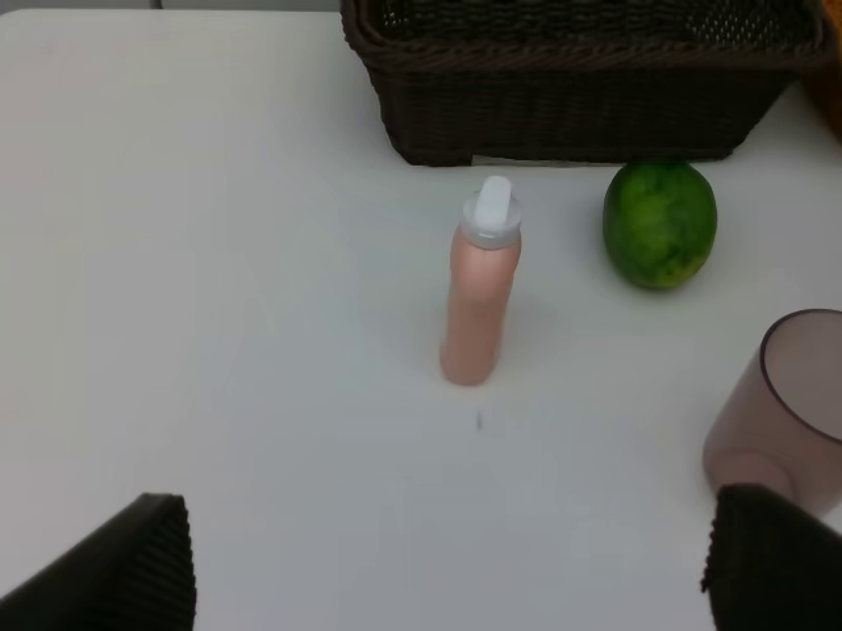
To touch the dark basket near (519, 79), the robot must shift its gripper 52 millimetres to the right, 22 millimetres up and 385 millimetres forward.
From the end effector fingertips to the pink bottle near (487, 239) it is 237 millimetres.
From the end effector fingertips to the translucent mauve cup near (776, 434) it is 250 millimetres.
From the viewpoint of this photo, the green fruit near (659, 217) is 443 millimetres away.
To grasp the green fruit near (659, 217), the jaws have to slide right.
